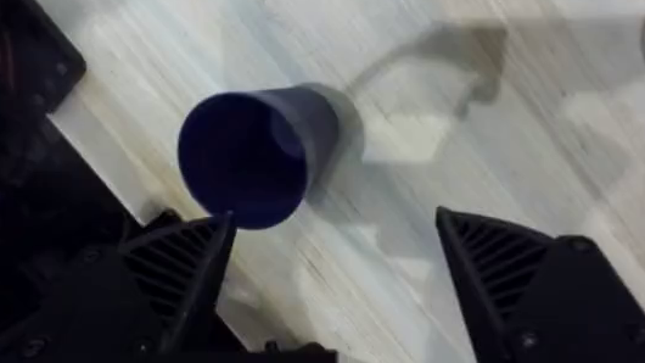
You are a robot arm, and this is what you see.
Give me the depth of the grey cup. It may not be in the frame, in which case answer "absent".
absent
Locate a navy cup with one point. It may not be in the frame, in which case answer "absent".
(254, 156)
